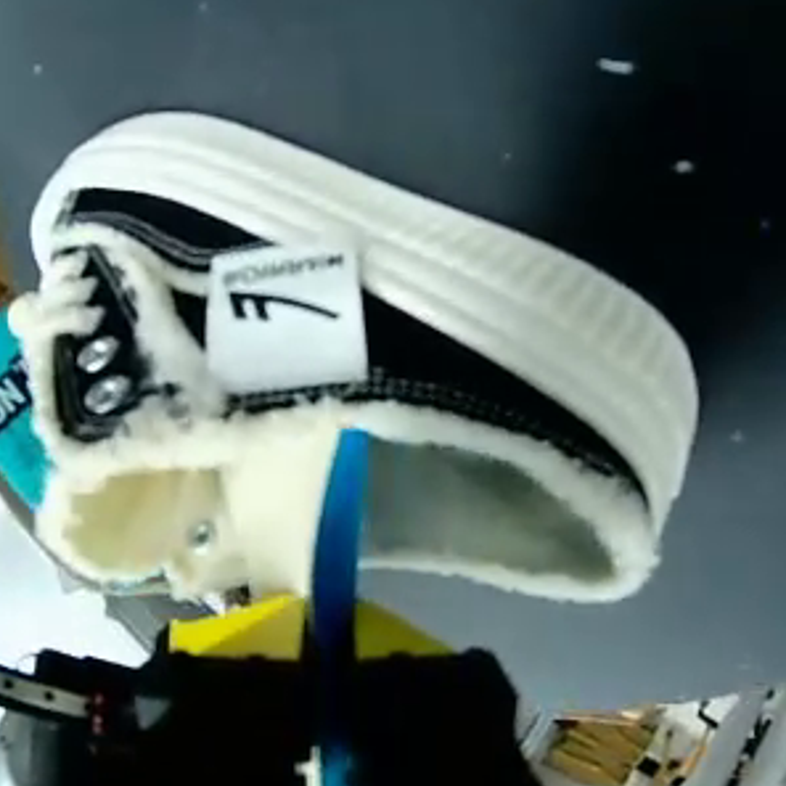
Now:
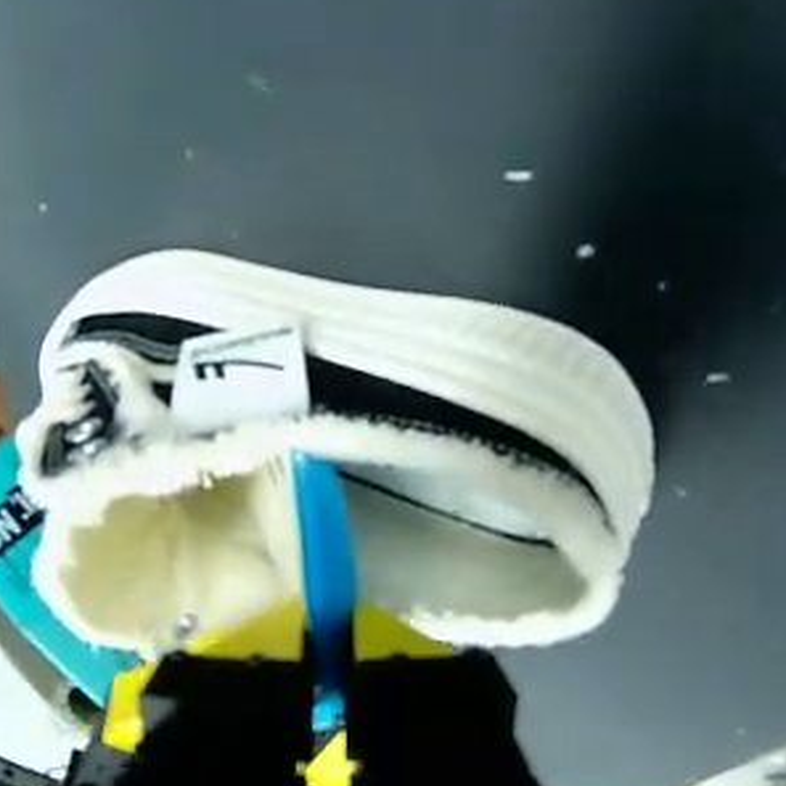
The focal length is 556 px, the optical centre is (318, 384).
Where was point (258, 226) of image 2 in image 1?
[284, 98]
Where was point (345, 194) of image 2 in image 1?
[391, 71]
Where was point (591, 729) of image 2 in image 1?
[591, 632]
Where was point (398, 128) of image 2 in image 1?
[461, 5]
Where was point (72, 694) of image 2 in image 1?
hidden
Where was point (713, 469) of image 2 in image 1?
[757, 419]
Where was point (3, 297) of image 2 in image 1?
[1, 166]
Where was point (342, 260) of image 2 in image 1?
[382, 143]
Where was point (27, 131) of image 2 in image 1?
out of view
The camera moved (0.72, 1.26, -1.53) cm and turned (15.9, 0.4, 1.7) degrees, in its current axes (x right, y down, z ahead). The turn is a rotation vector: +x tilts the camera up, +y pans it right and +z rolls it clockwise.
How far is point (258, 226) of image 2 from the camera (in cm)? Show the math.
In image 1: (284, 98)
Lens distortion: too large to triangulate
Depth by eye ≈ 17.6 cm
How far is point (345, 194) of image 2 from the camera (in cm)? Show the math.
In image 1: (391, 71)
Lens distortion: too large to triangulate
Depth by eye ≈ 14.8 cm
